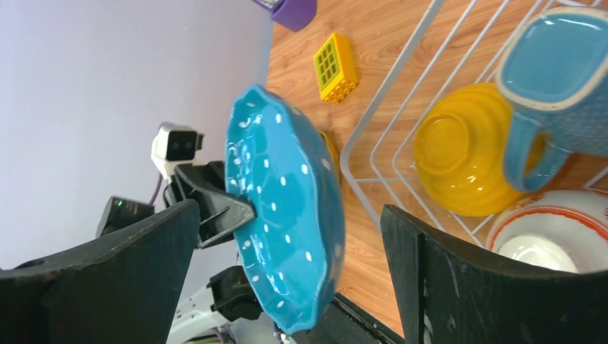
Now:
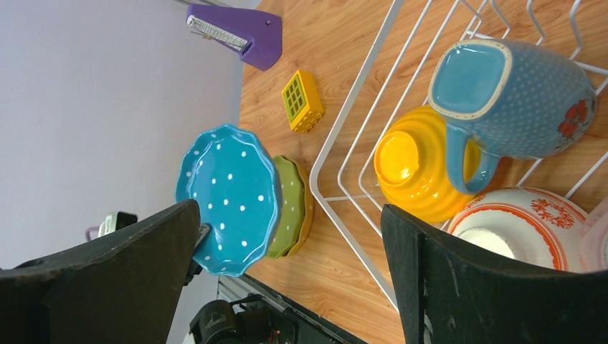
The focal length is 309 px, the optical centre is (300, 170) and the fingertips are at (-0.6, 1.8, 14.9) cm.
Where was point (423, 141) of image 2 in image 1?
[475, 126]
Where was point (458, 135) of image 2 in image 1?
[527, 127]
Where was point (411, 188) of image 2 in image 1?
[453, 177]
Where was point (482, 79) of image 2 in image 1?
[576, 60]
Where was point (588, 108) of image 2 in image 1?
out of view
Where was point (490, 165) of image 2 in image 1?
[554, 161]
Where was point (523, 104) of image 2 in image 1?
out of view
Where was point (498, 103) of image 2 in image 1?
[593, 93]
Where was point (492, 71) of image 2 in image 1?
[593, 51]
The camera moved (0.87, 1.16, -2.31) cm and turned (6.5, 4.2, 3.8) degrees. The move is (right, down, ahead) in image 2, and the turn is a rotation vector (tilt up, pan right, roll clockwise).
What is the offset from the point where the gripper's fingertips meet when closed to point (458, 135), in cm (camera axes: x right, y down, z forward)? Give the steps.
Match in image 1: (527, 127)
Lens distortion: small
Without the rotation = (527, 127) rotated by (-6.5, -4.2, -3.8) degrees = (490, 150)
Parallax in x = 490 - 458 = 32 px
Pixels from centre = 490 - 300 = 190 px
Depth = (focal length * move right - pixels from centre * move ahead) / parallax = (309 * 0.87 - 190 * (-2.31)) / 32 = (268.83 - (-438.9)) / 32 = 707.73 / 32 = 22.1 cm
Right of the camera = (x - centre x) * depth / focal length = (458 - 300) * 22.1 / 309 = 11.3 cm
Down from the camera = (y - centre y) * depth / focal length = (135 - 170) * 22.1 / 309 = -2.5 cm
Offset = (right, down, depth) - fingertips = (11.3, -2.5, 22.1) - (-0.6, 1.8, 14.9) = (11.9, -4.3, 7.2) cm
Between the fingers? no
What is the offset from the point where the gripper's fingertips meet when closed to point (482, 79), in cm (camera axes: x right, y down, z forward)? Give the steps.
Match in image 1: (576, 60)
Lens distortion: small
Without the rotation = (576, 60) rotated by (-6.5, -4.2, -3.8) degrees = (523, 88)
Parallax in x = 523 - 482 = 41 px
Pixels from centre = 523 - 300 = 223 px
Depth = (focal length * move right - pixels from centre * move ahead) / parallax = (309 * 0.87 - 223 * (-2.31)) / 41 = (268.83 - (-515.13)) / 41 = 783.96 / 41 = 19.1 cm
Right of the camera: about 11.4 cm
Down from the camera: about -5.7 cm
Offset = (right, down, depth) - fingertips = (11.4, -5.7, 19.1) - (-0.6, 1.8, 14.9) = (12.0, -7.5, 4.2) cm
Between the fingers? no
